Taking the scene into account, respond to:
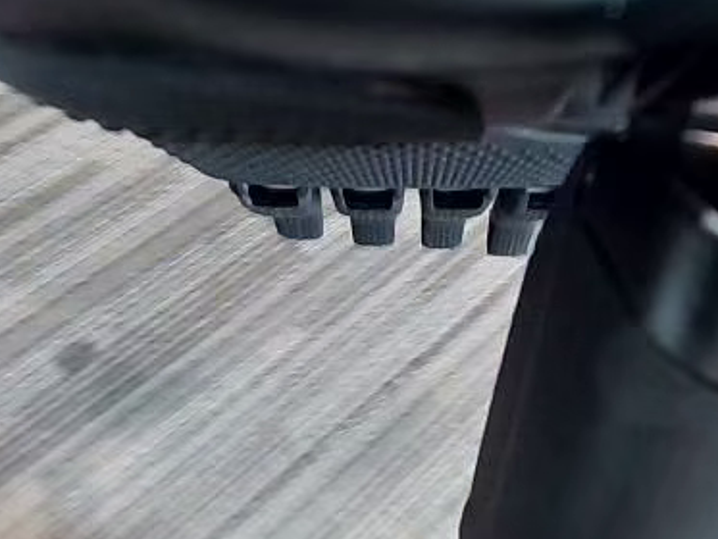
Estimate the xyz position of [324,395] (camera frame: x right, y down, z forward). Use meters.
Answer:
(-0.037, 0.135, 0.612)

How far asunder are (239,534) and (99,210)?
0.35 metres

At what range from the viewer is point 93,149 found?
621mm

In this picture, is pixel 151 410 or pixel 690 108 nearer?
pixel 690 108

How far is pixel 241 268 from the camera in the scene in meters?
0.62

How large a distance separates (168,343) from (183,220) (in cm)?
12.7

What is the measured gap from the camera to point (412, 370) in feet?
2.07

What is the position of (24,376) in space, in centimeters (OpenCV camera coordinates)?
(-31.3, 10.3, 57.5)

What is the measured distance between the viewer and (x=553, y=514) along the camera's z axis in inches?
1.89

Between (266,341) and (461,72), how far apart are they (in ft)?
1.91

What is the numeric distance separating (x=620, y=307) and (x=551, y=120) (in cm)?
1.7

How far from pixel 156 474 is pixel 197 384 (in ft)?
0.31

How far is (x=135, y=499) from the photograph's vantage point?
570 mm

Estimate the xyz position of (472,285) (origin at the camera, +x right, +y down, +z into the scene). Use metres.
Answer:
(0.132, 0.019, 0.660)

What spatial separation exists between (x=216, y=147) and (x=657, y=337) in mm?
52

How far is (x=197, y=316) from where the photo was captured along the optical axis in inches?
23.90

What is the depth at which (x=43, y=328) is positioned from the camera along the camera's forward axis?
0.58 m

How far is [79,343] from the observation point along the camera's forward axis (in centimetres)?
58.7

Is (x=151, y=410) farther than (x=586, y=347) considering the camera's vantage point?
Yes

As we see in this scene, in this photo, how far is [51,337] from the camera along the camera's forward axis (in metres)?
0.58
